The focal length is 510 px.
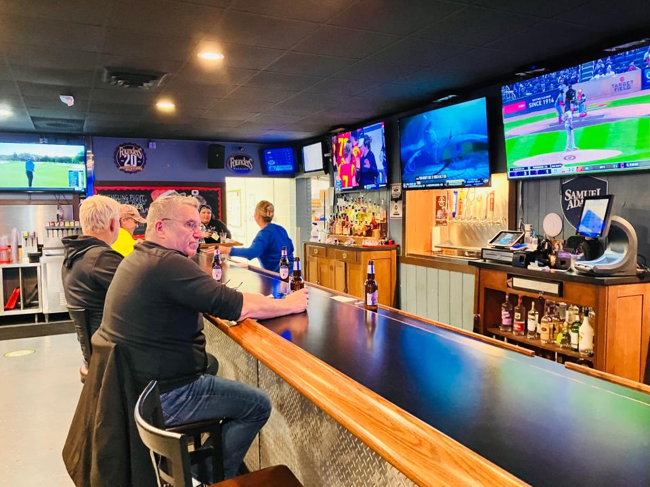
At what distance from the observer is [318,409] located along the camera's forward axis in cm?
196

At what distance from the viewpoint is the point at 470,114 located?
203 inches

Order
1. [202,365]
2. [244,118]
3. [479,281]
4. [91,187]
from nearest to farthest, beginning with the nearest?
[202,365] < [479,281] < [244,118] < [91,187]

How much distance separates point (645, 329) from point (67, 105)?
6.06 meters

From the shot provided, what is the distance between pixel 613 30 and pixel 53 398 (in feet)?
16.9

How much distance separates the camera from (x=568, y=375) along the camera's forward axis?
1696mm

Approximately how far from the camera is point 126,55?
13.1 feet

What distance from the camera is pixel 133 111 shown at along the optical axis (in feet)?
20.3

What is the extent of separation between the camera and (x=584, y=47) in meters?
3.93

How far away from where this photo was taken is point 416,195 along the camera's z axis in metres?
6.45

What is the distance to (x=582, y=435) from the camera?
123 cm

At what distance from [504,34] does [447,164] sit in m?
2.08

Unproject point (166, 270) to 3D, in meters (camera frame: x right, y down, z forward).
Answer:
(-0.65, 0.11, 2.08)

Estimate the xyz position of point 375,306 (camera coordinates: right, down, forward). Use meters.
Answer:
(0.28, 0.34, 2.79)

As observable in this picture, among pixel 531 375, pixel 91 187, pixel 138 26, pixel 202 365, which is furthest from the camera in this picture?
pixel 91 187

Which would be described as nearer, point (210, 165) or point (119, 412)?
point (119, 412)

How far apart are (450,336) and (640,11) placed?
2.56 metres

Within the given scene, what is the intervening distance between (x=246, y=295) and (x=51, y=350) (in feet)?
14.1

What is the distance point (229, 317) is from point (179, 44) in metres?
2.39

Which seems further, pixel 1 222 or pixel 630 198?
pixel 1 222

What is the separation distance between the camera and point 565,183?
173 inches

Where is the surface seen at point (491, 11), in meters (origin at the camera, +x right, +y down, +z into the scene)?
(1.04, -1.45, 3.18)
